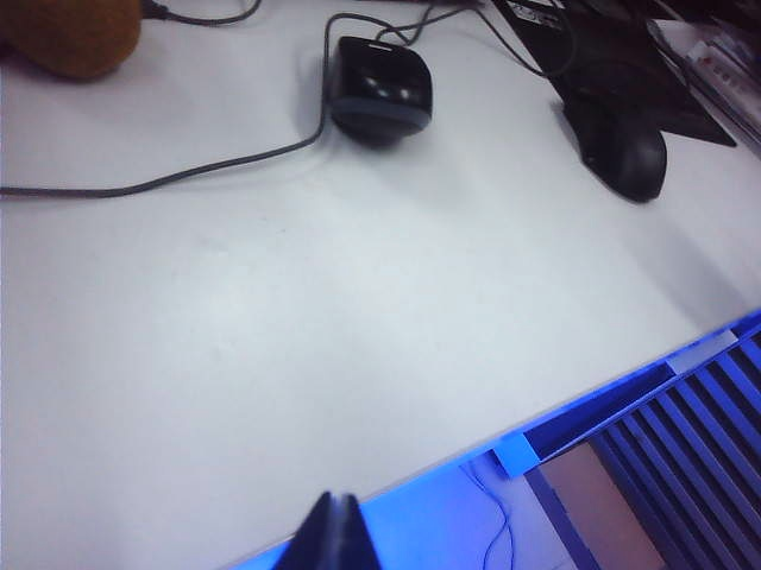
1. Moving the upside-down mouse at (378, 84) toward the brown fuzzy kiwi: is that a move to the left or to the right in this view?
left
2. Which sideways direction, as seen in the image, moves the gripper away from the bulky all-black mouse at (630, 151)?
left
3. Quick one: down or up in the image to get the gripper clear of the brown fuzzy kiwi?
down
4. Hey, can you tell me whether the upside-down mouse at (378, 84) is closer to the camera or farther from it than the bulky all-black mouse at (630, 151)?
closer
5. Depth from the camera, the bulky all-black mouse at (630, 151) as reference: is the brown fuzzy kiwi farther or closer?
closer
